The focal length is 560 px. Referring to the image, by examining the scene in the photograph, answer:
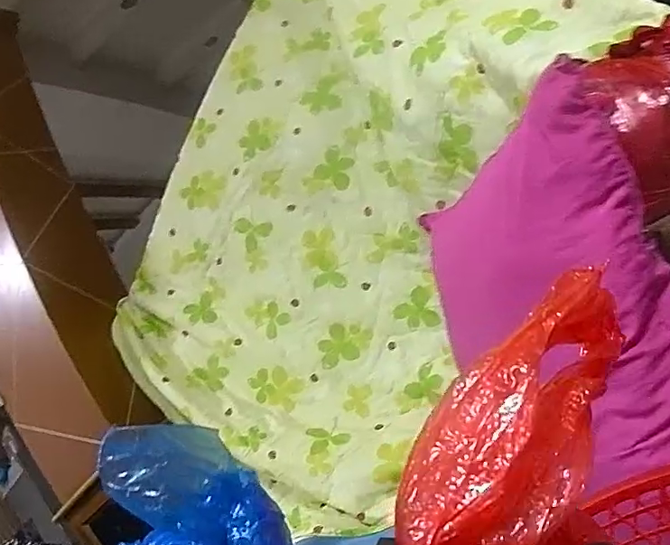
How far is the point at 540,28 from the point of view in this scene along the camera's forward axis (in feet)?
2.079

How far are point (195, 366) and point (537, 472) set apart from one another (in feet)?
4.417

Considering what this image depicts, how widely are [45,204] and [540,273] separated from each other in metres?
1.642

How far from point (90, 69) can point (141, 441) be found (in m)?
3.279

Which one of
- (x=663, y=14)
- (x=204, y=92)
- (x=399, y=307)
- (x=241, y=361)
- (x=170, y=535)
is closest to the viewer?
(x=170, y=535)

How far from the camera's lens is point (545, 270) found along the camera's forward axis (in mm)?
336

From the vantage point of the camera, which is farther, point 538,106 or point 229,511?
point 538,106

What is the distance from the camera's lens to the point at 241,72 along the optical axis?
1382 millimetres

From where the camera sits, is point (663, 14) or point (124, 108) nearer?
point (663, 14)

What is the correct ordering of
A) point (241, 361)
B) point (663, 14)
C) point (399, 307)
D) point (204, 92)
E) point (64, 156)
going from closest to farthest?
point (663, 14) < point (399, 307) < point (241, 361) < point (64, 156) < point (204, 92)

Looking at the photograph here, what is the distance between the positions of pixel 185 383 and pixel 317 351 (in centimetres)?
36.7

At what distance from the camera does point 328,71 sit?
1.280 meters

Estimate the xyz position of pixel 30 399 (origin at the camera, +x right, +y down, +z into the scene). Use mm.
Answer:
(-897, 291, 1400)

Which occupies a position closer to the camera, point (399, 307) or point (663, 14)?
point (663, 14)

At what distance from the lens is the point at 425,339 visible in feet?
3.737

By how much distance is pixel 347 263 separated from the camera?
1.248m

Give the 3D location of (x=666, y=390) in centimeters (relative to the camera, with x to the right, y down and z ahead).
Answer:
(20.2, 6.7, 29.1)

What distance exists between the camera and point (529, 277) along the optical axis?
0.355m

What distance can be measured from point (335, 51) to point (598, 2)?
0.799m

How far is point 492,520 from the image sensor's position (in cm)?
10.2

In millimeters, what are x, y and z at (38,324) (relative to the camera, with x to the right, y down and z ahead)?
(-819, 84, 1361)

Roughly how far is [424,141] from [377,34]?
29.6 centimetres

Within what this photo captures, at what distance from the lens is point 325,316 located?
4.137 ft
